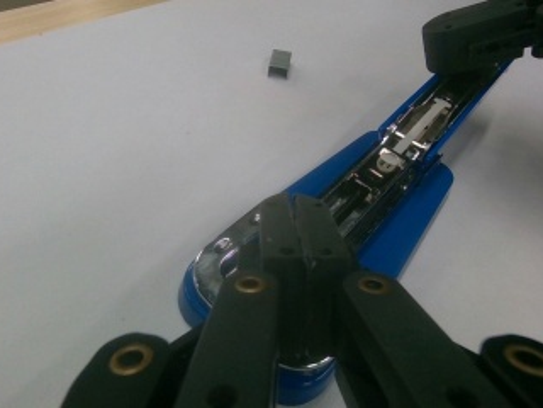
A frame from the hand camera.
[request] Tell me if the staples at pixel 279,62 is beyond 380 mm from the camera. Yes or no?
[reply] no
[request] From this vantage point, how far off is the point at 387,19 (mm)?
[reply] 334 mm
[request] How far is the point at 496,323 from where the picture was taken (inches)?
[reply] 5.4 in
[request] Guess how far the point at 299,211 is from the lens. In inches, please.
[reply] 3.8 in
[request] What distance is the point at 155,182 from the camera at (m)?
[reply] 0.162 m
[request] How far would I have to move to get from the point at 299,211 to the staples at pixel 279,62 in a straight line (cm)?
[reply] 16.7 cm
